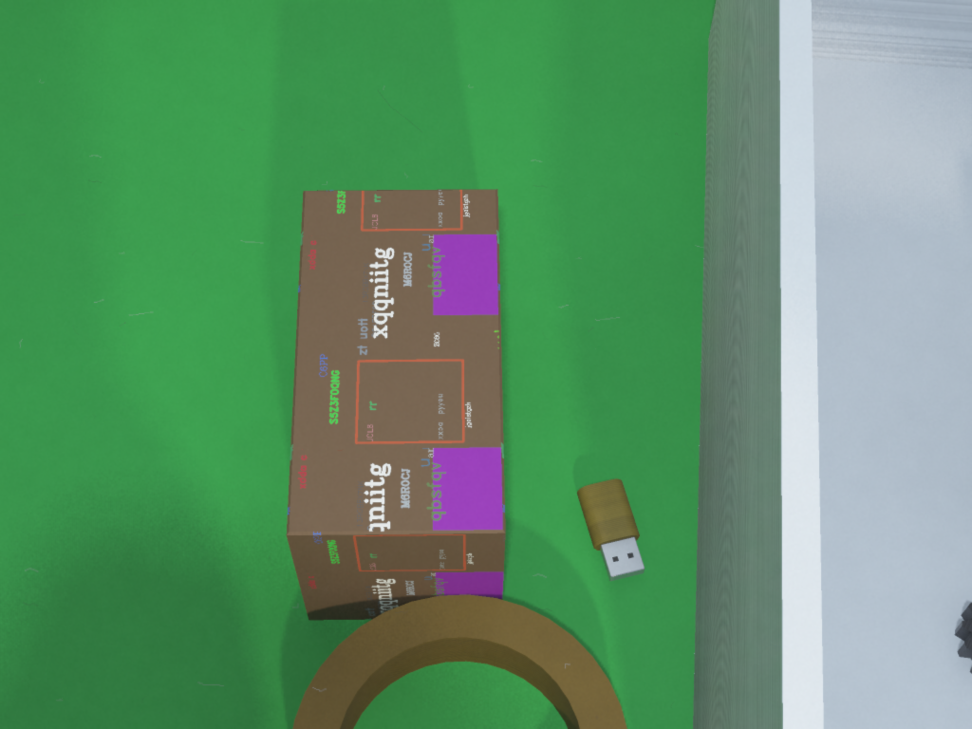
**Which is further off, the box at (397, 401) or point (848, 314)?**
Point (848, 314).

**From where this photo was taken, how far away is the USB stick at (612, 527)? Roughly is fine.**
It's about 54 cm away.

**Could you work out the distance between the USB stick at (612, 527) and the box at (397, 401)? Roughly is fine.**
Close to 10 cm.

